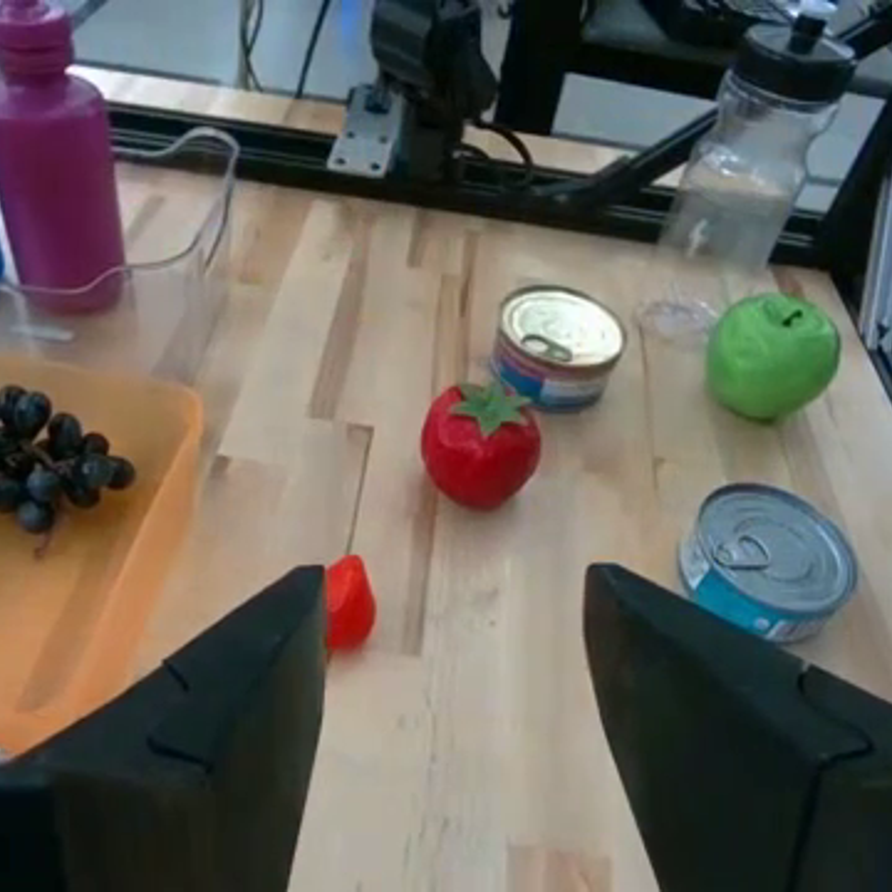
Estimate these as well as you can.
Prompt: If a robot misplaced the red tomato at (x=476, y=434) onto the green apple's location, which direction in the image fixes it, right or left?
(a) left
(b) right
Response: (a)

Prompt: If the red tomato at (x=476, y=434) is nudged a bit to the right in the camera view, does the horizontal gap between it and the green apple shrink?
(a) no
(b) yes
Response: (b)

